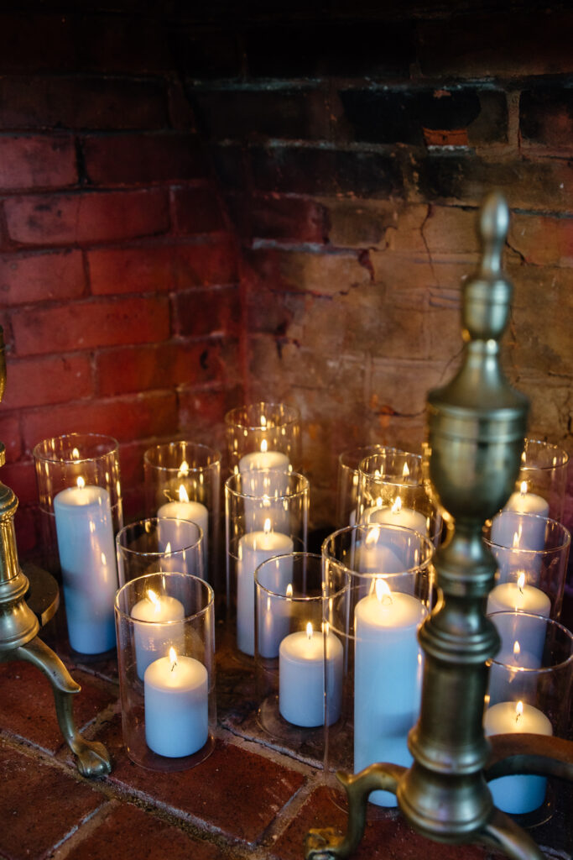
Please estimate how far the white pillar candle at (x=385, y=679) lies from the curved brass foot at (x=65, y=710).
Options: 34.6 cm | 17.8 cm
34.6 cm

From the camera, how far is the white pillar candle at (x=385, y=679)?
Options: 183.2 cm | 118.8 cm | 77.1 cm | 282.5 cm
118.8 cm

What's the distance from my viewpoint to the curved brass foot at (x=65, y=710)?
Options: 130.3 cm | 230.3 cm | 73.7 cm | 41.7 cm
130.3 cm

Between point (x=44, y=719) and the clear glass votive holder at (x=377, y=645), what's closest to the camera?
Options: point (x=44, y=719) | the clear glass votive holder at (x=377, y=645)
the clear glass votive holder at (x=377, y=645)

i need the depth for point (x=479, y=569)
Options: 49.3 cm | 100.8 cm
100.8 cm

